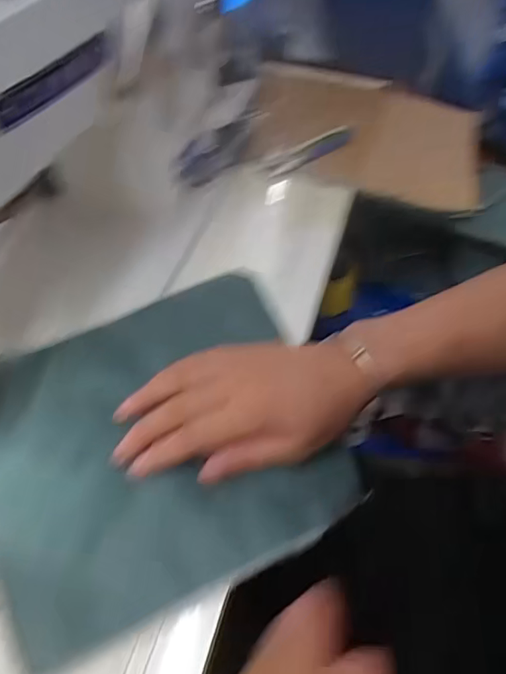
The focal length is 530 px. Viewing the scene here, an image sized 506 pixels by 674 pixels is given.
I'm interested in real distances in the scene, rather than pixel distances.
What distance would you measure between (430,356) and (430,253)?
13.17 inches

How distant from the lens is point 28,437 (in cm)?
34.5

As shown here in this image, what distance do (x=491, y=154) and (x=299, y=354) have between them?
0.60 metres

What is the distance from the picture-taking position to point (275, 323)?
0.42 meters

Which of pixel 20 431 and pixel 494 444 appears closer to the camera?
pixel 20 431

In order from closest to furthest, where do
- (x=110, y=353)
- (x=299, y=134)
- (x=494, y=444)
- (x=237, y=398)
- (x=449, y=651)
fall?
(x=237, y=398) < (x=110, y=353) < (x=449, y=651) < (x=299, y=134) < (x=494, y=444)

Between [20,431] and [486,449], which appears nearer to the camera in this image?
[20,431]

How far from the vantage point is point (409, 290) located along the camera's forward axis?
0.68m

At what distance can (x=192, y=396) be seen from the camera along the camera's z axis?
33.8cm

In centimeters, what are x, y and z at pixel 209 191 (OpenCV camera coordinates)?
(-4.2, -14.3, 51.0)

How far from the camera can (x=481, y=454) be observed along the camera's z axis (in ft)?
3.24

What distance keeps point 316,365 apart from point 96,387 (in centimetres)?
15.4

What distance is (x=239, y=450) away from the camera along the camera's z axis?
328mm

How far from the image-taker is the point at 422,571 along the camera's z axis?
0.49 m

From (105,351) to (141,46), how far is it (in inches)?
8.46

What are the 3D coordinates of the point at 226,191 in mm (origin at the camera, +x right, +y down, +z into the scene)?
(-26, -143, 511)

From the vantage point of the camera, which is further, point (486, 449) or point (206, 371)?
point (486, 449)

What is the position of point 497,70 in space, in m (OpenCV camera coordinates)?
(0.388, -0.423, 0.799)

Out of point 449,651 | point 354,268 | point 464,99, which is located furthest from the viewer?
point 464,99

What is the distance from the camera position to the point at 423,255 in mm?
661

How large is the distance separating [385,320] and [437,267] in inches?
13.27

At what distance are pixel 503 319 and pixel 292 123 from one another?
1.072 ft

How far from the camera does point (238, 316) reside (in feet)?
1.36
